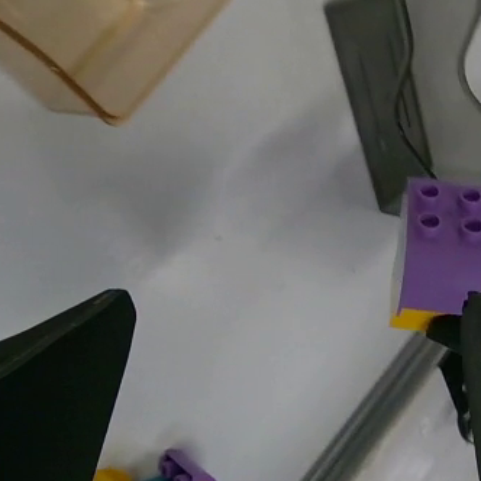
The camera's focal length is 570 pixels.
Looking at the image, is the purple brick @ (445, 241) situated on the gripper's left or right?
Right
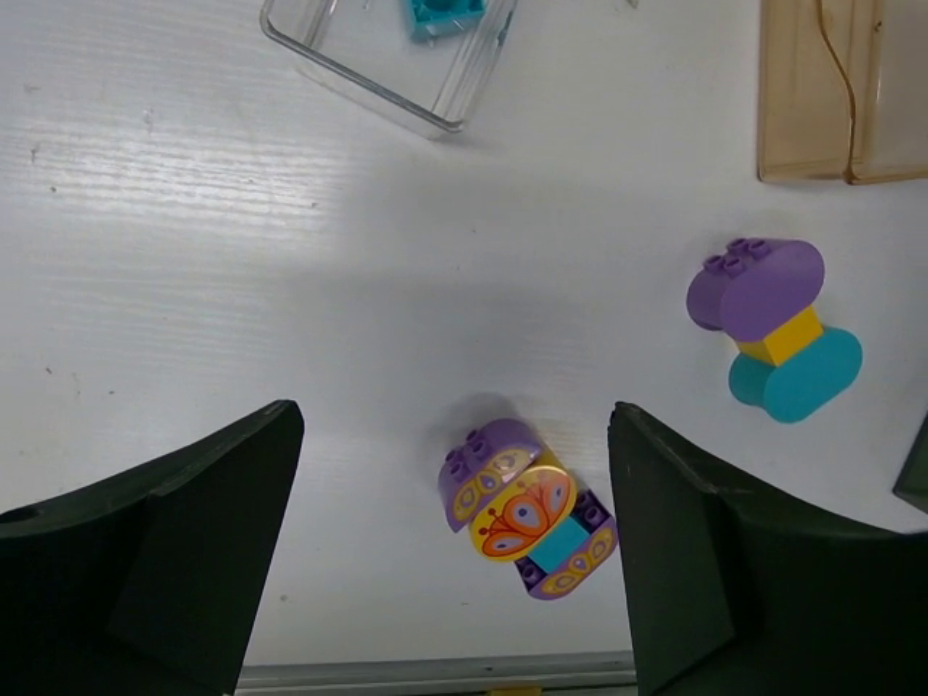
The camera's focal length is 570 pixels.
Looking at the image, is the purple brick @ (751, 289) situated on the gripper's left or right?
Right
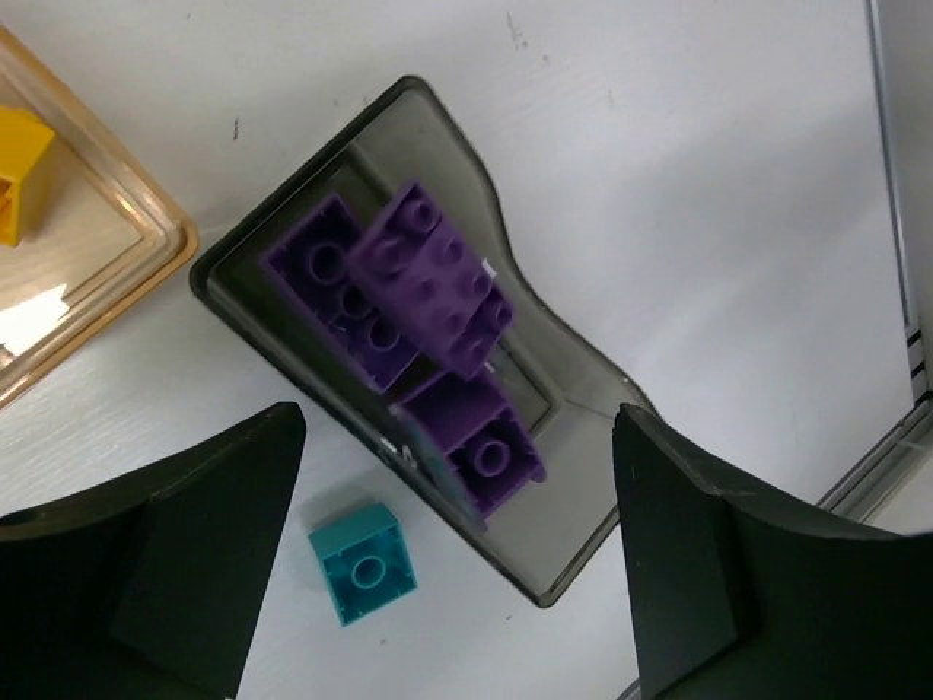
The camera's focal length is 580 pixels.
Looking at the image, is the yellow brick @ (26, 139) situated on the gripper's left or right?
Left
